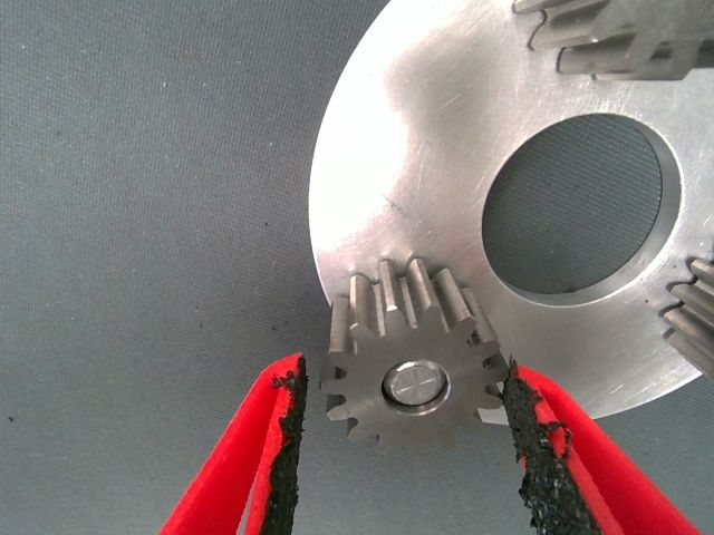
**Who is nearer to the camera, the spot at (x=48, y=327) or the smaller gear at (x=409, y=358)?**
the smaller gear at (x=409, y=358)

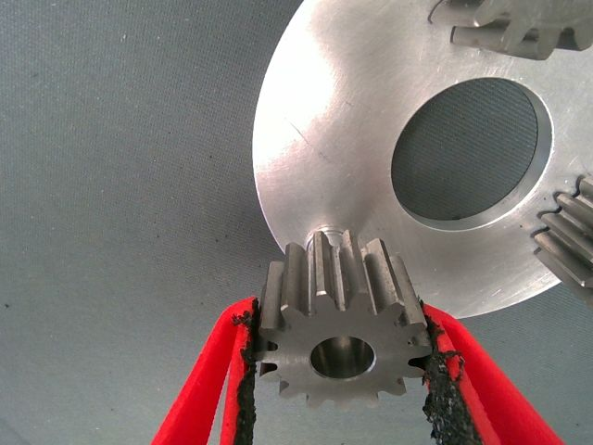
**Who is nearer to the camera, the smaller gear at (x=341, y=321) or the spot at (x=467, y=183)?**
the smaller gear at (x=341, y=321)

